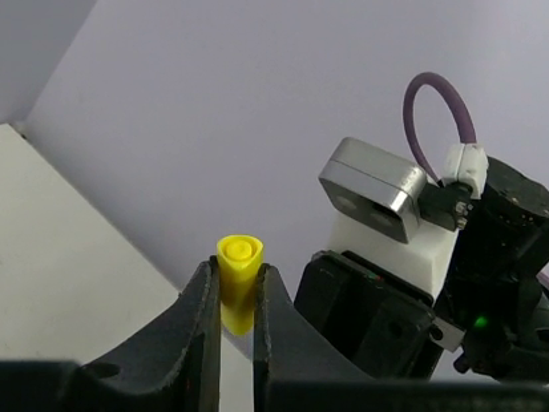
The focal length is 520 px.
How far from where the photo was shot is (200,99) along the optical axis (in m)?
0.79

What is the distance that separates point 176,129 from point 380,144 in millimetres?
315

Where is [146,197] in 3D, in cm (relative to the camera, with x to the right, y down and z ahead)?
(-21.2, -1.4, 86.3)

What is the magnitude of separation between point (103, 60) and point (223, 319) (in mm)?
797

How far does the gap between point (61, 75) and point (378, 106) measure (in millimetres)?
507

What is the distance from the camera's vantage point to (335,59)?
72.2cm

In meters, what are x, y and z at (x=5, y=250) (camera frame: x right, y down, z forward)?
(-0.348, 0.058, 0.663)

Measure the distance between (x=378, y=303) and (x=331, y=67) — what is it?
54.5 cm

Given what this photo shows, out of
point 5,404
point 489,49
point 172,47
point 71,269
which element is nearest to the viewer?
point 5,404

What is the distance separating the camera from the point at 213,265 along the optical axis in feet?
0.45

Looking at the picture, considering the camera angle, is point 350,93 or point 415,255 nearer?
point 415,255

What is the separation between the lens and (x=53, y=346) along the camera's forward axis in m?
0.62

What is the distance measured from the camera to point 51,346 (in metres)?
0.61

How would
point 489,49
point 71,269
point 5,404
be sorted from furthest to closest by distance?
point 71,269
point 489,49
point 5,404

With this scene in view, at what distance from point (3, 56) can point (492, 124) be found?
26.37 inches

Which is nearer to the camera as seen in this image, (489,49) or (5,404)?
(5,404)

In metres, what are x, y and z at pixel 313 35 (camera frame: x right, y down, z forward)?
(0.053, -0.235, 0.721)

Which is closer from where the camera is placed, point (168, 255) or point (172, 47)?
point (172, 47)

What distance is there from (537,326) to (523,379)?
34mm

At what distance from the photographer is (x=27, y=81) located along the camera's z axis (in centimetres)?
79.8

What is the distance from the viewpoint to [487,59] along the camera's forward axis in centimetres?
67.5

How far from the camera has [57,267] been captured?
70.3 cm

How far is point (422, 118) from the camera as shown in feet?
2.35
